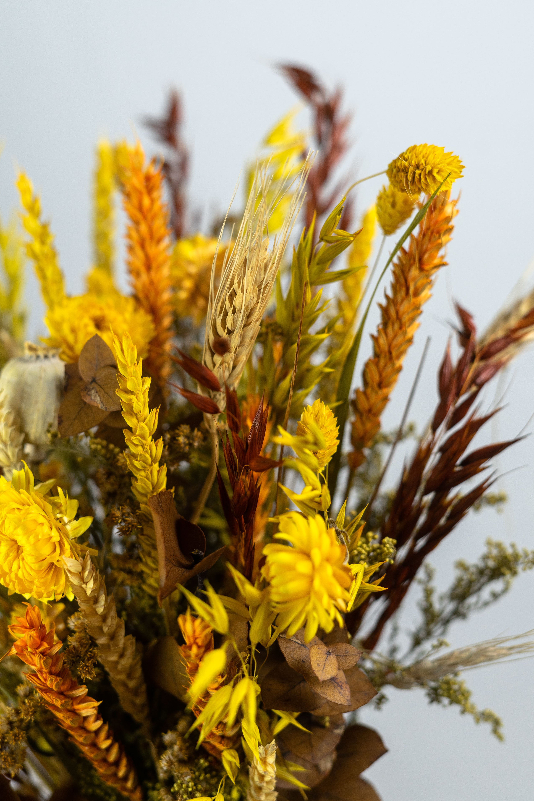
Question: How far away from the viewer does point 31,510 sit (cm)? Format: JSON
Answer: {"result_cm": 20.3}

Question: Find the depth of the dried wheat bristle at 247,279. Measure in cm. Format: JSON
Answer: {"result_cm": 20.2}

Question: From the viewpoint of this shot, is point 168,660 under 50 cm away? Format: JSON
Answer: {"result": true}

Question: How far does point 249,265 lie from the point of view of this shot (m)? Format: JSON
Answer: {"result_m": 0.204}

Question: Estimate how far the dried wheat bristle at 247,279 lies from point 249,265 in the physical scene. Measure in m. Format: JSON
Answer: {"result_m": 0.005}

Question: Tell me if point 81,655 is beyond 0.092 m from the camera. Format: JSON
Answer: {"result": true}

